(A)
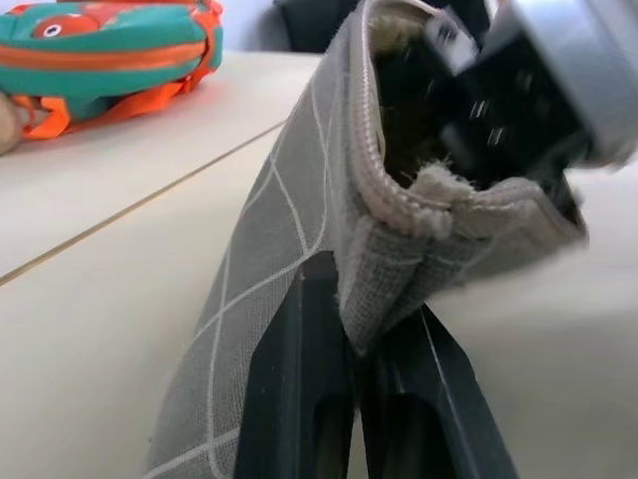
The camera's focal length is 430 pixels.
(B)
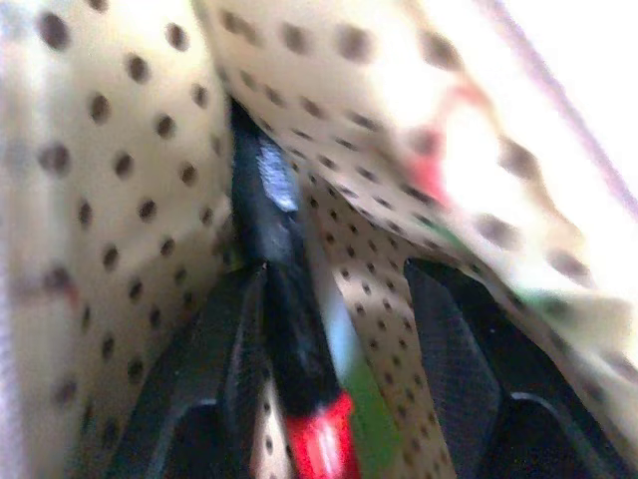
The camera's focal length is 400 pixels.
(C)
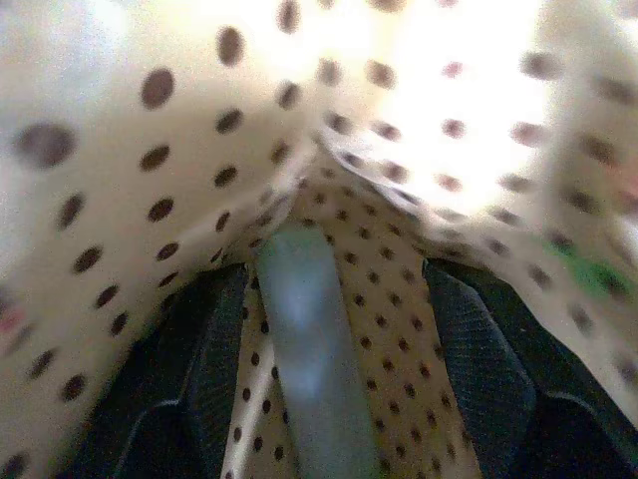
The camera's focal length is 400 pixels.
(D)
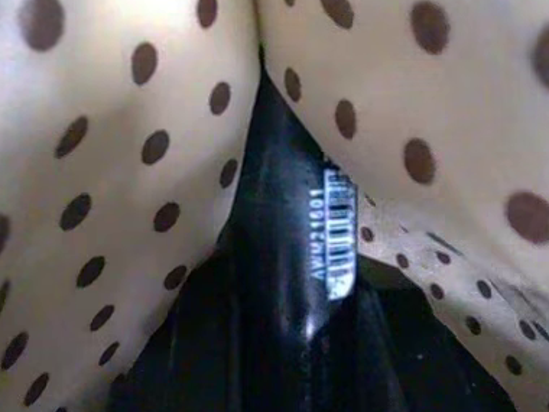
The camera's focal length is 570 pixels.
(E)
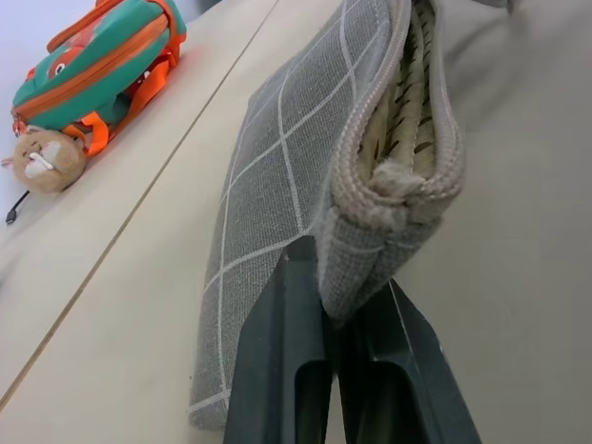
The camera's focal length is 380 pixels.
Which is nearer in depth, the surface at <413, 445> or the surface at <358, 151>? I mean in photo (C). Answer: The surface at <358, 151>.
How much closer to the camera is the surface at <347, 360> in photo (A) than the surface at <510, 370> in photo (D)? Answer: 3.4 cm.
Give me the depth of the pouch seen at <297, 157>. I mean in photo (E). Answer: About 13.6 cm.
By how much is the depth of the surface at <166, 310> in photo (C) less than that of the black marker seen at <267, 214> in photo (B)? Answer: 2.4 cm.
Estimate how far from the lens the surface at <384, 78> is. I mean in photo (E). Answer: About 7.8 cm.
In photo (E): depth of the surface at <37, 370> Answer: About 20.6 cm.
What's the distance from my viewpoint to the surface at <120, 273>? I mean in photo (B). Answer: About 6.8 cm.
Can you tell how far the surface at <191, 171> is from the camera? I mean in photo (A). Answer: About 32.4 cm.
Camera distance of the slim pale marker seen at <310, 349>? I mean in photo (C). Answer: About 11.4 cm.
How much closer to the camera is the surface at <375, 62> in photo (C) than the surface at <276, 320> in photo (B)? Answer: 2.9 cm.
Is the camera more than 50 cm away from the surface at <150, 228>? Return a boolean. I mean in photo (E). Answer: False
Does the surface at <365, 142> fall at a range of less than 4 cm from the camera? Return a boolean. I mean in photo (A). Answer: False
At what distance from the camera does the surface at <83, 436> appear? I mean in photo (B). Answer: About 6.1 cm.
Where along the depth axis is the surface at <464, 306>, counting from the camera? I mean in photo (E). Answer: About 9.6 cm.
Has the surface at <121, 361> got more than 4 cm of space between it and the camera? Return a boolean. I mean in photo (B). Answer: True
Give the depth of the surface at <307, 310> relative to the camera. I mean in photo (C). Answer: About 11.2 cm.
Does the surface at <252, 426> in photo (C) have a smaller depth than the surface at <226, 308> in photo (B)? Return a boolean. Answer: False
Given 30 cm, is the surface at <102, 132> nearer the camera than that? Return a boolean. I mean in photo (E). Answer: False
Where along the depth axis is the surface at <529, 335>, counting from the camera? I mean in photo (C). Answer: About 6.6 cm.
